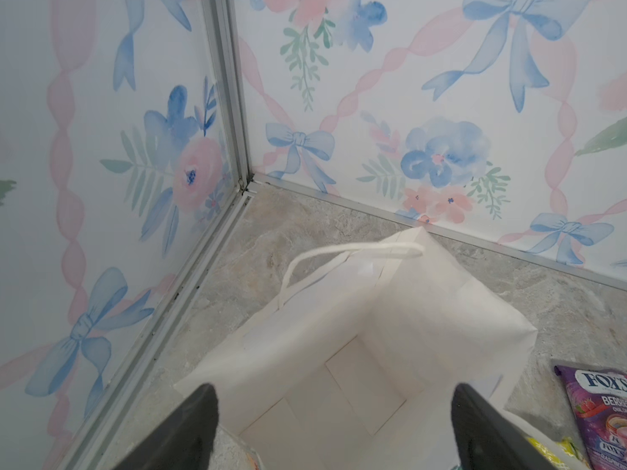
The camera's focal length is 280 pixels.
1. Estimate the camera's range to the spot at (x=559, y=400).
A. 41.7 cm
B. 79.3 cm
A.
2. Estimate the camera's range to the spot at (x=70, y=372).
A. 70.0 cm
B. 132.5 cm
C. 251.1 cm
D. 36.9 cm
D.
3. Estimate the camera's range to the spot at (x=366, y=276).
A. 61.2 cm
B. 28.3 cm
B.
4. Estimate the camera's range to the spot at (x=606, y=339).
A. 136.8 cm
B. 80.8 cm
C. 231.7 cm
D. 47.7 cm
D.
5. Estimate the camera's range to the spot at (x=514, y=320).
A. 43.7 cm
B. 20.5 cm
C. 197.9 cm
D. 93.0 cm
B.
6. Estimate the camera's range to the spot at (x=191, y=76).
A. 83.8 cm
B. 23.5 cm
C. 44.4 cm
C.
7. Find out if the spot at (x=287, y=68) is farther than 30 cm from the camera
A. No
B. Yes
B.
